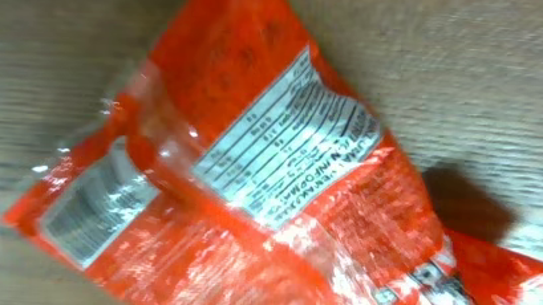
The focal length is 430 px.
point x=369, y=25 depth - 0.128 m
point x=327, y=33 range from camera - 0.128 m
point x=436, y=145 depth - 0.143 m
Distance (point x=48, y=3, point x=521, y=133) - 0.149 m
